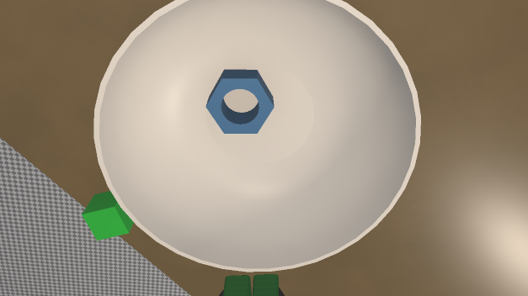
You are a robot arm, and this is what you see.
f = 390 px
- required lateral move for the bowl @ x=300, y=154: right
- fingertip plane to the spot at pixel x=356, y=289 (meters): 0.16
- estimated depth of the block @ x=106, y=217 (meters): 0.28
